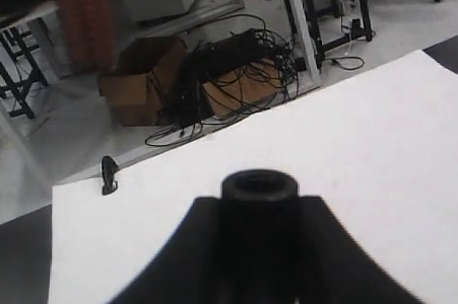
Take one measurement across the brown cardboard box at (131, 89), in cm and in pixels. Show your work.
Physical span ≈ 42.1 cm
Edges: (118, 119), (156, 37)
Span in pixels = √((156 - 118)² + (119 - 37)²) = 90 px
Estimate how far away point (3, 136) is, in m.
2.53
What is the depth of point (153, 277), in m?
0.08
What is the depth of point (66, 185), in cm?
75.5
